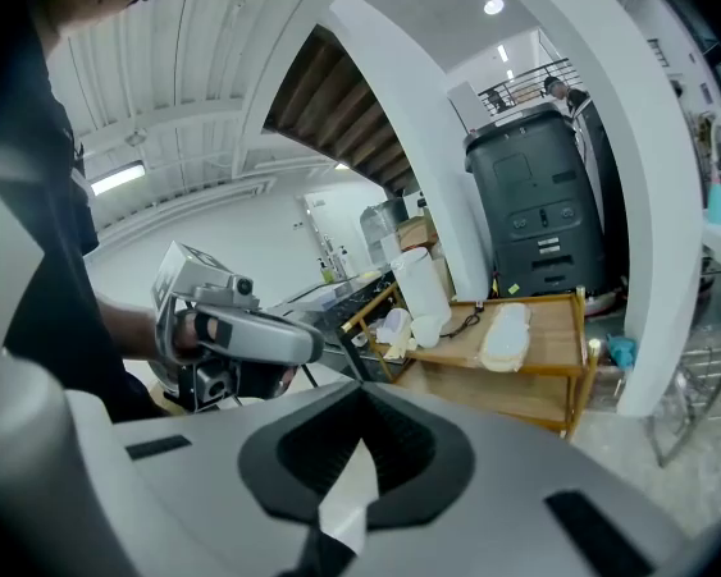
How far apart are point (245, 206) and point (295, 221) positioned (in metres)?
0.910

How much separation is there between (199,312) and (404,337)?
599mm

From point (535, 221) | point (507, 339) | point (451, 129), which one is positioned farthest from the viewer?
point (451, 129)

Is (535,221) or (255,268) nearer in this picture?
(535,221)

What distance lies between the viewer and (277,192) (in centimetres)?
321.0

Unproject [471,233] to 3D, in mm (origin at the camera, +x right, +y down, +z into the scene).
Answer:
(683, -342, 1070)

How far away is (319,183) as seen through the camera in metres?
3.687

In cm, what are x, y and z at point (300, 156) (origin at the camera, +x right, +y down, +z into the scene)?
(-97.4, -212.1, 271.3)

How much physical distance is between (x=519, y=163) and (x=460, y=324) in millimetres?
787

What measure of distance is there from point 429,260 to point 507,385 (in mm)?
494

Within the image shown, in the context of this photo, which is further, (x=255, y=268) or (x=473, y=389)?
(x=255, y=268)

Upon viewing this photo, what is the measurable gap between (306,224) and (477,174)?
10.364 ft

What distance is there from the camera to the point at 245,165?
2312 millimetres

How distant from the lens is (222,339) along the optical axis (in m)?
0.121

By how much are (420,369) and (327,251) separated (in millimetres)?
3167

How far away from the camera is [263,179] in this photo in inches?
105.28

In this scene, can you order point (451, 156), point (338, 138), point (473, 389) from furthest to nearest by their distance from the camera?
1. point (338, 138)
2. point (451, 156)
3. point (473, 389)

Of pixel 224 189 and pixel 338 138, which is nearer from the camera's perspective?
pixel 338 138

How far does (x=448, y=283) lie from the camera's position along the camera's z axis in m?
1.030

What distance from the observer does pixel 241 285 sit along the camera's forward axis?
191 millimetres

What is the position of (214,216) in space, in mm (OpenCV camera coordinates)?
(-2337, -1153, 2597)

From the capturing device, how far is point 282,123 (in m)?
1.772

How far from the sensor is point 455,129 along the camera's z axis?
1249mm
